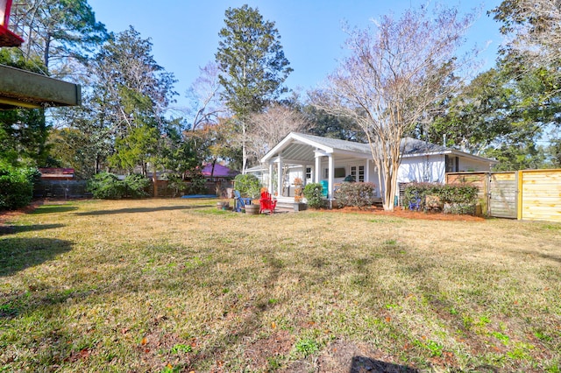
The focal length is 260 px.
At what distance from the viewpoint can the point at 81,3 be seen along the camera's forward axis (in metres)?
20.8

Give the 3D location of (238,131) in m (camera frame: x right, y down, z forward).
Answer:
(-4.34, -5.71, 26.77)

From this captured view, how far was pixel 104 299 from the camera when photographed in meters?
2.93

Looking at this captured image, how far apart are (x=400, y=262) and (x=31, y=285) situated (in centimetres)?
531

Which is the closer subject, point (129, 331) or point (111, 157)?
point (129, 331)

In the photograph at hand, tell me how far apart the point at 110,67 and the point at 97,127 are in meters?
5.92

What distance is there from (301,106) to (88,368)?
98.8 feet

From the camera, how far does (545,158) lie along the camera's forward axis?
1283 inches

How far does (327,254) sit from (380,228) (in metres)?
3.50

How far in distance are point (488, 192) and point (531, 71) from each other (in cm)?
673

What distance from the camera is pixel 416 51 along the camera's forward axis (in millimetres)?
10656

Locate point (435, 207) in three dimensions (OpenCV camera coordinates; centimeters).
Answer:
(640, 85, 1063)

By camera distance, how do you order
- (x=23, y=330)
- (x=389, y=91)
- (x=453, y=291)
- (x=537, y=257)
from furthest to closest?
(x=389, y=91), (x=537, y=257), (x=453, y=291), (x=23, y=330)

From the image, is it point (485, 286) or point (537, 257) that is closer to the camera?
point (485, 286)

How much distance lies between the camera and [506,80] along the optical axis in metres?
14.4

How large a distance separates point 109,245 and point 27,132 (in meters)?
9.91

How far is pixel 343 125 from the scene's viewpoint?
30.3m

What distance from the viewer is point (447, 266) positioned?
162 inches

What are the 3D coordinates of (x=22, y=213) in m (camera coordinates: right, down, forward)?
(-10.05, 1.04, 10.00)

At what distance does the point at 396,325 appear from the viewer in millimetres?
2463

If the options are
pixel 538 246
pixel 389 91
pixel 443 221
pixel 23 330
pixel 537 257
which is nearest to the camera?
pixel 23 330

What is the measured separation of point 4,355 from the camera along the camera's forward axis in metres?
1.99

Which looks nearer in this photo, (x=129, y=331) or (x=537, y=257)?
(x=129, y=331)
